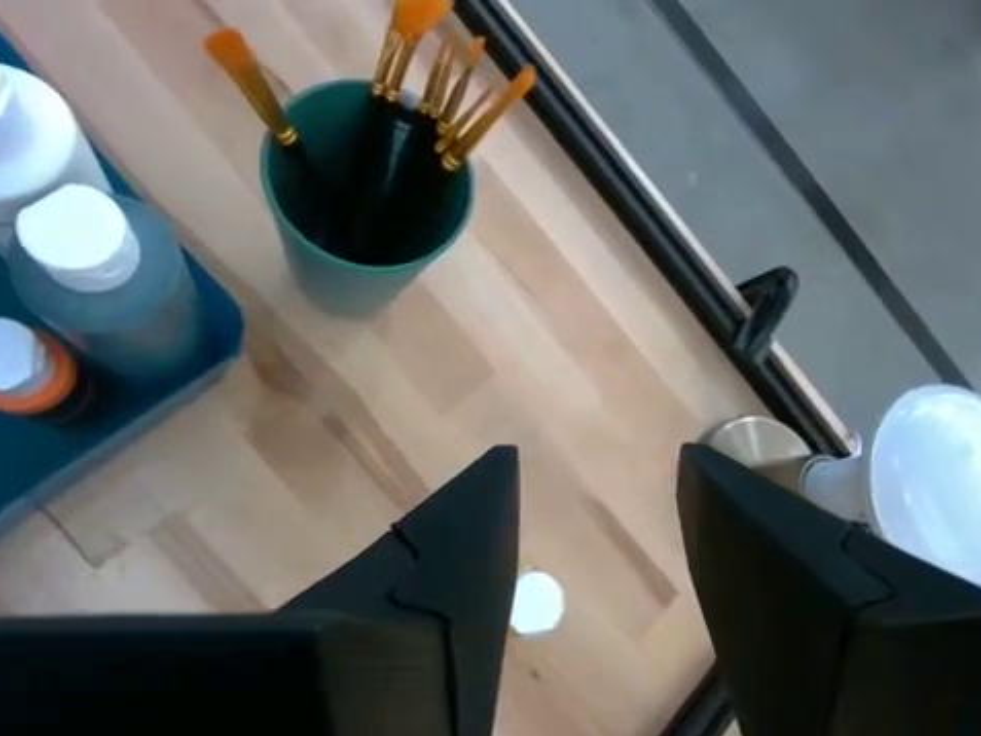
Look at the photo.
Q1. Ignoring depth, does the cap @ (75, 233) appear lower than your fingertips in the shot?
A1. Nope

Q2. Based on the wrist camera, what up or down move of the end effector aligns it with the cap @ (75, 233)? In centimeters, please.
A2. 2.3 cm up

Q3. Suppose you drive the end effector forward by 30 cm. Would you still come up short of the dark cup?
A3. Nope

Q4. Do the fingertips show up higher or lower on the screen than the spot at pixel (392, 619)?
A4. Higher

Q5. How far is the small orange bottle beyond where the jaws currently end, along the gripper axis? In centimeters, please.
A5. 12.4 cm

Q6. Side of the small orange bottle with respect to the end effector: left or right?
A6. Left

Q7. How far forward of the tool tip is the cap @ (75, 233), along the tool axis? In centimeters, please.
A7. 9.9 cm

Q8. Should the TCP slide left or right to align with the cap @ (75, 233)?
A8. Left

